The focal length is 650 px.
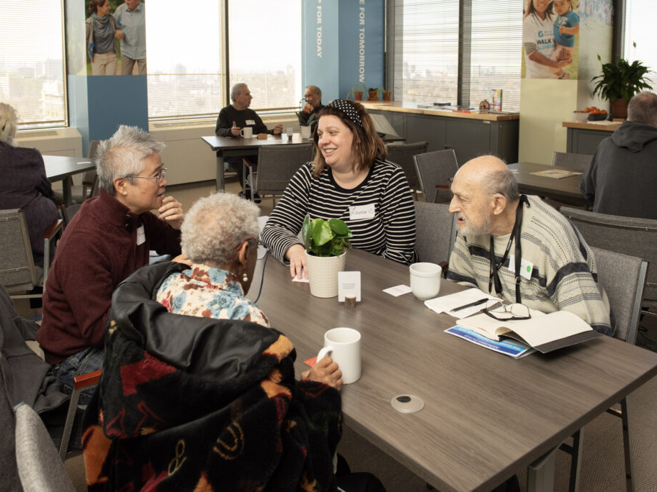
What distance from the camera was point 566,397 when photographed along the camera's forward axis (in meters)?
1.49

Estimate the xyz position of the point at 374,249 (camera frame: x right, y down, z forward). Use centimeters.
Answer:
(20, 1, 287)

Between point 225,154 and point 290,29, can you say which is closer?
point 225,154

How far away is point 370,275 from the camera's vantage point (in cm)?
240

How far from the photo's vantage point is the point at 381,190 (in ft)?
9.39

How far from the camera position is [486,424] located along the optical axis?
1382mm

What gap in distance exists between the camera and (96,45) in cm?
726

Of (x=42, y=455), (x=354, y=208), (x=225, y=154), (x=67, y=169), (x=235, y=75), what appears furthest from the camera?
(x=235, y=75)

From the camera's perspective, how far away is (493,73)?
850 centimetres

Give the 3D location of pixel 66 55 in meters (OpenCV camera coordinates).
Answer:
(-3.05, -2.22, 7.60)

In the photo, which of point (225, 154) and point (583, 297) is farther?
point (225, 154)

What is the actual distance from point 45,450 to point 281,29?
8.82 metres

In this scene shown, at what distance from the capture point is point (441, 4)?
9.03 meters

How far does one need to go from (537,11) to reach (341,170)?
5470 mm

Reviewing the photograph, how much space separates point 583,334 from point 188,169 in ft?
23.7

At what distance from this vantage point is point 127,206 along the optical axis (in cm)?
226

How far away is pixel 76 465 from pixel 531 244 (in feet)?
6.37

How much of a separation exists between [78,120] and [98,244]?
622 cm

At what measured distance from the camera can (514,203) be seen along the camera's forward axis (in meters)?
2.17

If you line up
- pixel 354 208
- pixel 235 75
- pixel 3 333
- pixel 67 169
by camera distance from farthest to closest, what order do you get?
pixel 235 75, pixel 67 169, pixel 354 208, pixel 3 333

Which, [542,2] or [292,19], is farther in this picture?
[292,19]

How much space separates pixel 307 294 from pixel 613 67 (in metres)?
5.82

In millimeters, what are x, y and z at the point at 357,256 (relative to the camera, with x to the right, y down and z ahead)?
(119, 42, 2666)
